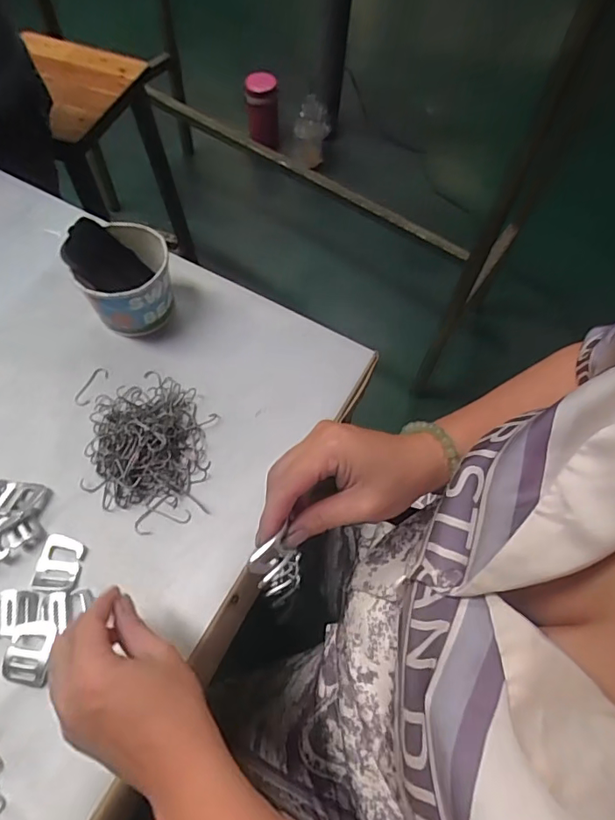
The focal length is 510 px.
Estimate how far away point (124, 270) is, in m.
0.471
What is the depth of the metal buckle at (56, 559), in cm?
42.3
